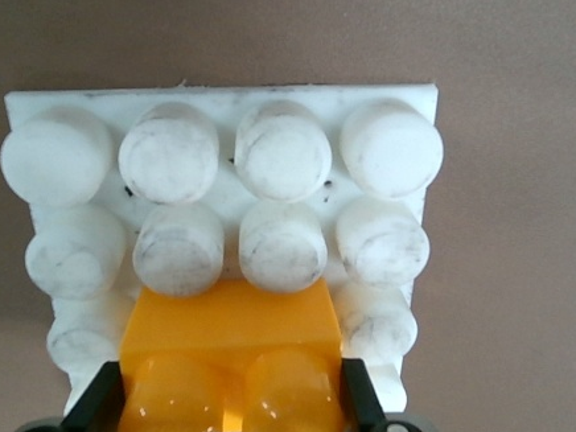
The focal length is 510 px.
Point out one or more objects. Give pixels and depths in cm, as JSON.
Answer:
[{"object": "yellow block", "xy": [230, 328], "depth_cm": 15.0}]

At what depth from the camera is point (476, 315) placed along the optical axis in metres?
0.209

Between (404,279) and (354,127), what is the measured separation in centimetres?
5.2

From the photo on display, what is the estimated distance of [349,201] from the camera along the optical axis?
0.558 ft

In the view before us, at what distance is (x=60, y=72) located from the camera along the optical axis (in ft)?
0.486

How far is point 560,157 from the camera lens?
7.06 inches

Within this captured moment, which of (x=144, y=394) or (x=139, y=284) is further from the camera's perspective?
(x=139, y=284)

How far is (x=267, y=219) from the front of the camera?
15.8 centimetres

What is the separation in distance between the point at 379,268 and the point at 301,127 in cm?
5.2

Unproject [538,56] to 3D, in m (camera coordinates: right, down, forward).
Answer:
(0.079, -0.051, 0.161)

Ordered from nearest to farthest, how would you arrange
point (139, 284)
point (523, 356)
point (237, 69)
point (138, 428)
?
1. point (138, 428)
2. point (237, 69)
3. point (139, 284)
4. point (523, 356)

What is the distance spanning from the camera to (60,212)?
0.503 ft

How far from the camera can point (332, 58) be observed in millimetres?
155

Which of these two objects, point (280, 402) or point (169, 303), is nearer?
point (280, 402)

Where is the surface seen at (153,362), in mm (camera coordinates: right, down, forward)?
(-37, 40, 140)

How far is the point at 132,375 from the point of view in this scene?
143mm

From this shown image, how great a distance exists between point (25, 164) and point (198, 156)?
0.048 metres

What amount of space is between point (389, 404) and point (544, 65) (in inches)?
4.85
